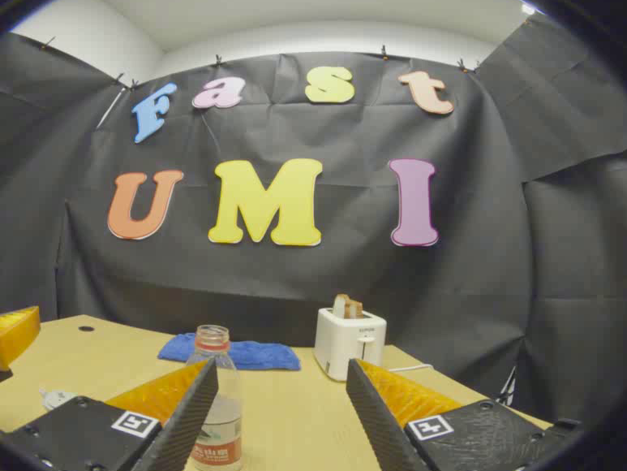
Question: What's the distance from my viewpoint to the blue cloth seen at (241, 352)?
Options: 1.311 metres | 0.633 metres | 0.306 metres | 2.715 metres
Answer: 0.633 metres

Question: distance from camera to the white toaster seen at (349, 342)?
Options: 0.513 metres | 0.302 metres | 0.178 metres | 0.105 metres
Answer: 0.513 metres

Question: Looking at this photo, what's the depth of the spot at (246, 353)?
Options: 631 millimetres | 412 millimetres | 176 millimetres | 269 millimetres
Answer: 631 millimetres

